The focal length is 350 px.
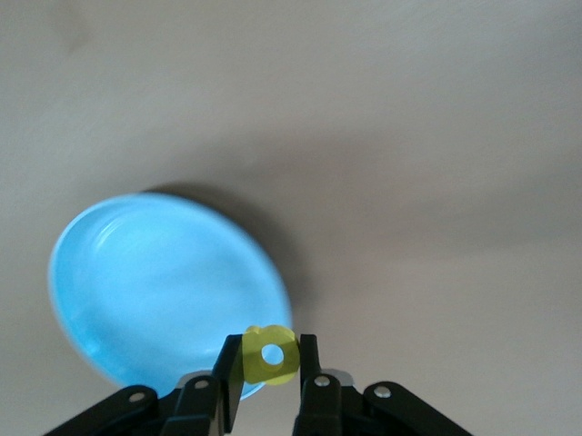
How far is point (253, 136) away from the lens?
9.43 inches

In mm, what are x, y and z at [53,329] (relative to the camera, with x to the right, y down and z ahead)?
(-232, 104, 336)

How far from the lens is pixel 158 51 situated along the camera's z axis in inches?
8.99

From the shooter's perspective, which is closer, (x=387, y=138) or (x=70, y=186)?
(x=387, y=138)

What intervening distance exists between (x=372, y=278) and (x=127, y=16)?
0.243 meters

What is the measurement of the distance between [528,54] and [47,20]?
0.300 meters

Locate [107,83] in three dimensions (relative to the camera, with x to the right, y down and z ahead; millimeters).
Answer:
(-128, -96, 241)

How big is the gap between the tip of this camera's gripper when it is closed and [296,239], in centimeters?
11.0

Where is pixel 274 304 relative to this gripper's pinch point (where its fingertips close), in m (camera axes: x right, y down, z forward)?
(-0.005, 0.002, 0.109)

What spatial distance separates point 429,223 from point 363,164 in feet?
0.204

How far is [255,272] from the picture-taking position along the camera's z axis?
0.270m

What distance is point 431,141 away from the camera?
223 millimetres

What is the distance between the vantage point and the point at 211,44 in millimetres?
222

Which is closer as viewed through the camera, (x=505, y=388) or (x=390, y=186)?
(x=390, y=186)

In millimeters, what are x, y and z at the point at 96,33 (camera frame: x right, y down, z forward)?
(-130, -124, 230)

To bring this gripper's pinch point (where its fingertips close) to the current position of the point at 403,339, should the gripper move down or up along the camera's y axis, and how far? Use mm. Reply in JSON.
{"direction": "down", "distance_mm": 31}

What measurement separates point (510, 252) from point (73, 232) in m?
0.319

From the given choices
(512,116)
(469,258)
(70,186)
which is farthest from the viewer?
(70,186)

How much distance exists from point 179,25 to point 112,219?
0.149m

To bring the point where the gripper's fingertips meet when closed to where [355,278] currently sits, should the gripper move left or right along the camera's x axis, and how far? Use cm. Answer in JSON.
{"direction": "right", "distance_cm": 5.7}

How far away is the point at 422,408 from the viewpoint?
0.101 meters

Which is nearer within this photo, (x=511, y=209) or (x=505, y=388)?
(x=511, y=209)

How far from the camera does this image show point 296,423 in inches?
3.53

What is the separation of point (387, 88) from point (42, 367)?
1.369 ft

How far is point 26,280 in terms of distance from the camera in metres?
0.319

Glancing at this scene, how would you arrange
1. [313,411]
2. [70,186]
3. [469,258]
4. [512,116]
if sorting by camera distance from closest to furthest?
[313,411]
[512,116]
[469,258]
[70,186]

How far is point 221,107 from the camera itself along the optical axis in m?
0.235
